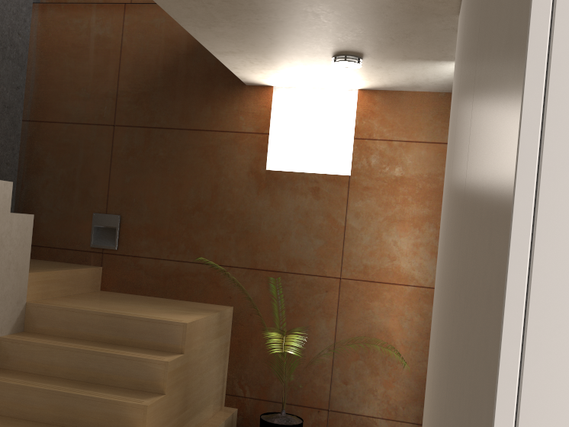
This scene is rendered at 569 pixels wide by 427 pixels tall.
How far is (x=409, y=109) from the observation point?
4.66 meters

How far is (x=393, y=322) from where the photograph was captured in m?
4.62

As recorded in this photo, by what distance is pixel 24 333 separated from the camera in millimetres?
3990

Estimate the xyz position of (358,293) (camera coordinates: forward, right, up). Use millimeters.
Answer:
(4674, 504, -553)

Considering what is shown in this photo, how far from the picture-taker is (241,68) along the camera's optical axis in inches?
172

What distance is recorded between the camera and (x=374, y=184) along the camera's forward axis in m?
4.68

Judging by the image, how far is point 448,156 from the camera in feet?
8.87

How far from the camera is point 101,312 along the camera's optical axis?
396 cm

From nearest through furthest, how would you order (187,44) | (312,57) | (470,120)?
(470,120) → (312,57) → (187,44)

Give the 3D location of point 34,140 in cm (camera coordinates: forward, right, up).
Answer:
(520, -195, 57)

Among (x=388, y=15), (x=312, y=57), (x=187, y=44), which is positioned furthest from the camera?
(x=187, y=44)

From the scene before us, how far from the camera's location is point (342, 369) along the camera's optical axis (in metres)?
4.67

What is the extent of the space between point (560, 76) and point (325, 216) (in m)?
4.07

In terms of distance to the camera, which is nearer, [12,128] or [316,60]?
[316,60]

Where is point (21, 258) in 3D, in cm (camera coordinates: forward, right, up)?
(398, -158, -27)

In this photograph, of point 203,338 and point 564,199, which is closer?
point 564,199

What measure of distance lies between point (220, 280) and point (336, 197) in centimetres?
102

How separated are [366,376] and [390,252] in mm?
864

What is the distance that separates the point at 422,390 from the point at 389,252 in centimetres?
94

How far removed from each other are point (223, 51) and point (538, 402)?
357 centimetres

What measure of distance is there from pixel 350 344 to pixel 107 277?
75.2 inches

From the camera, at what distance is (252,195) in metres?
4.84

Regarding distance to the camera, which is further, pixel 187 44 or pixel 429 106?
pixel 187 44
